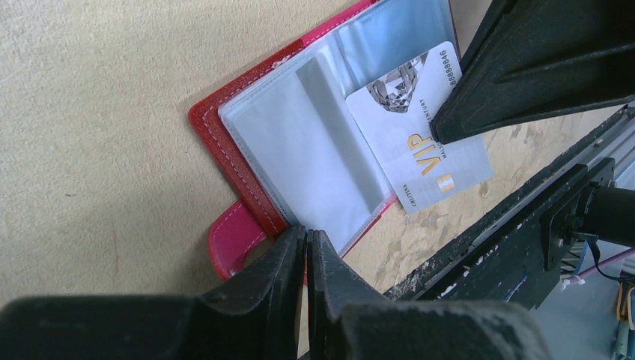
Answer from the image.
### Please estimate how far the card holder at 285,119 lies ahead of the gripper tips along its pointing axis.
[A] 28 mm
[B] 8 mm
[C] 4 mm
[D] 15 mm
[A]

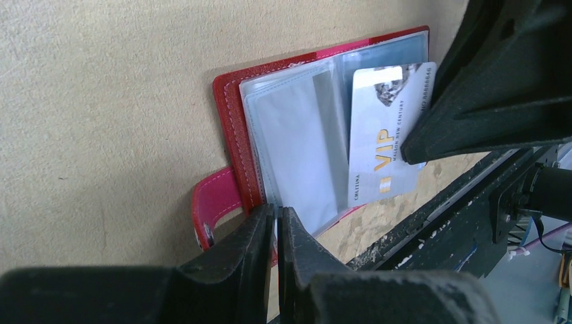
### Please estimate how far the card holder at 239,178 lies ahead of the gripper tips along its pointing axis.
5 mm

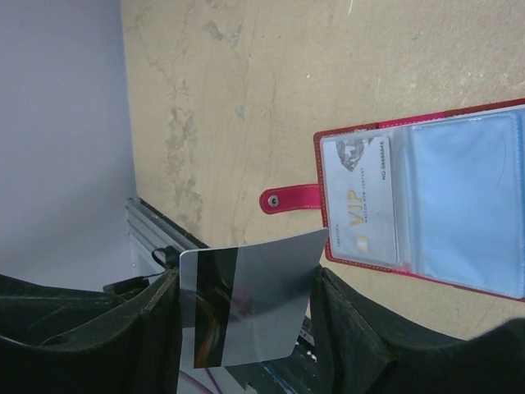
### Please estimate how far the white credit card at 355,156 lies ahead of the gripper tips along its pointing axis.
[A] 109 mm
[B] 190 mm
[A]

